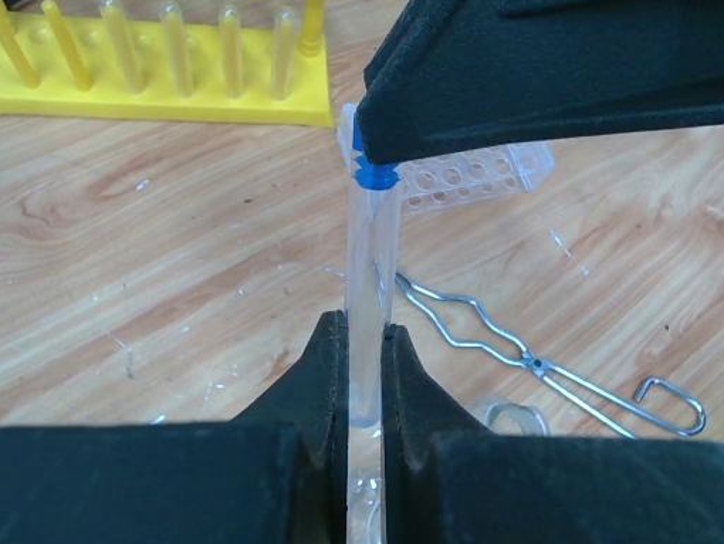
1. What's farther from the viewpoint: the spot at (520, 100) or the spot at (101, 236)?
spot at (101, 236)
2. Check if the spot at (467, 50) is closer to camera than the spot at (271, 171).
yes
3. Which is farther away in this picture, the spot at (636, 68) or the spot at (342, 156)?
spot at (342, 156)
